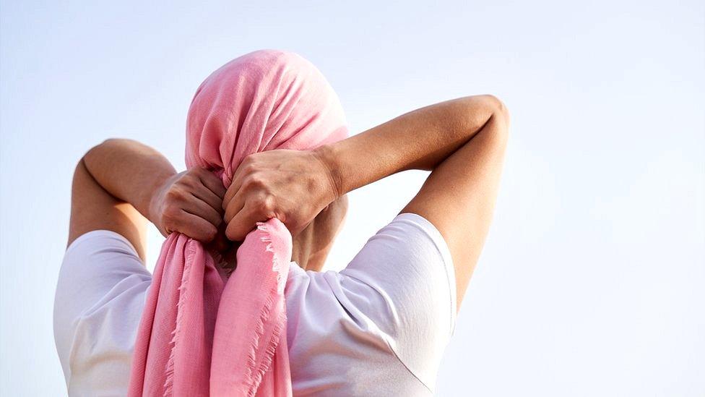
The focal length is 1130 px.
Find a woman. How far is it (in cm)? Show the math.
Pixel: (310, 199)
Endpoints: (61, 275), (487, 221)
Apparent size = √((487 − 61)² + (275 − 221)²) = 429 px
True size ≈ 50.8 cm
Depth = focal length × true size / apparent size = 1130 × 50.8 / 429 = 133.8 cm
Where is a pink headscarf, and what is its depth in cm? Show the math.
Pixel: (187, 275)
Endpoints: (196, 394), (279, 53)
Apparent size = √((279 − 196)² + (394 − 53)²) = 351 px
True size ≈ 39.7 cm
Depth = focal length × true size / apparent size = 1130 × 39.7 / 351 = 127.8 cm
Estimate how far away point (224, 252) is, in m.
1.379
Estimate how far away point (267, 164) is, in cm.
132.6
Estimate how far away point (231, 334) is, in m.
1.236
